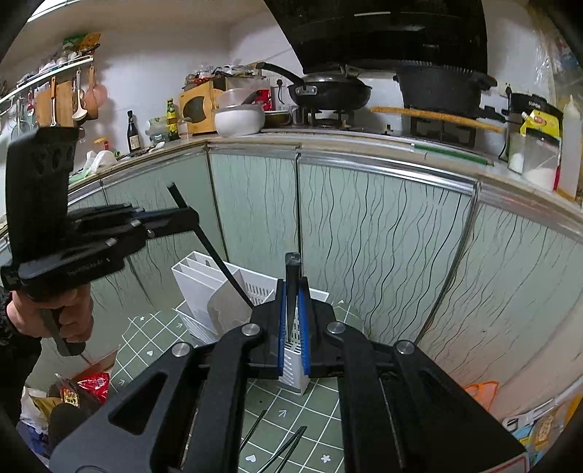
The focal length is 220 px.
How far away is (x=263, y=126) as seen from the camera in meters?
0.791

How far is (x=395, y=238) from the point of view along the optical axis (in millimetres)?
486

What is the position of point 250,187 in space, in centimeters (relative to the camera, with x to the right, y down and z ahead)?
(-13.1, -15.3, 75.0)

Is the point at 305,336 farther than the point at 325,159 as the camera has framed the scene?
No

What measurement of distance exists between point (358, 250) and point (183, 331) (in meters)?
0.475

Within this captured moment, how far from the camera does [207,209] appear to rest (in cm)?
92.5

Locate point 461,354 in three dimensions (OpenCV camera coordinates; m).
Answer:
(0.501, 0.354, 0.432)

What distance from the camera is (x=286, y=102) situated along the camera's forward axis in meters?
1.146

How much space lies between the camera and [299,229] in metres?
0.685

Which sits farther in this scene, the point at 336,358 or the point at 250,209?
the point at 250,209

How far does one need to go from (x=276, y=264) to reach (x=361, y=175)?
19.12 inches

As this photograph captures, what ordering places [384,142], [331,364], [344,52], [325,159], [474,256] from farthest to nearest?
[344,52], [325,159], [384,142], [474,256], [331,364]

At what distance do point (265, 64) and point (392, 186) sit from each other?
453 millimetres

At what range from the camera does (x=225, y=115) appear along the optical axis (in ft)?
2.212

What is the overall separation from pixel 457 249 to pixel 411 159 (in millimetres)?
218

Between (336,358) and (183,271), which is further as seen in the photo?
(183,271)

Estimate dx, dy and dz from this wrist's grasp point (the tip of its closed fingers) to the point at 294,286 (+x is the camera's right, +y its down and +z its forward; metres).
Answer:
(0.002, -0.009, -0.018)

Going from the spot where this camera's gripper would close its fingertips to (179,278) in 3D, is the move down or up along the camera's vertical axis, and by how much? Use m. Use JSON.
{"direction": "down", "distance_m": 0.036}

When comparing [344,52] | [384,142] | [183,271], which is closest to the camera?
[183,271]

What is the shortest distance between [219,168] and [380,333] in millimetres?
837

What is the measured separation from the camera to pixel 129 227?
123 mm

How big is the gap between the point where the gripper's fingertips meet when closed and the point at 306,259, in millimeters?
594

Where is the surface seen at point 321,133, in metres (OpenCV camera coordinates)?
(0.092, -0.282, 0.588)

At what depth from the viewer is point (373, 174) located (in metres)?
0.462

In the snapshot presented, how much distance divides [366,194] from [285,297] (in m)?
0.445

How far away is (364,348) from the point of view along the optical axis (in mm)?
69

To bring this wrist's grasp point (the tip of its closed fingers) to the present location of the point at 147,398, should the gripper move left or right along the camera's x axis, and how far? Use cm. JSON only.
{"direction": "left", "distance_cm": 4.6}
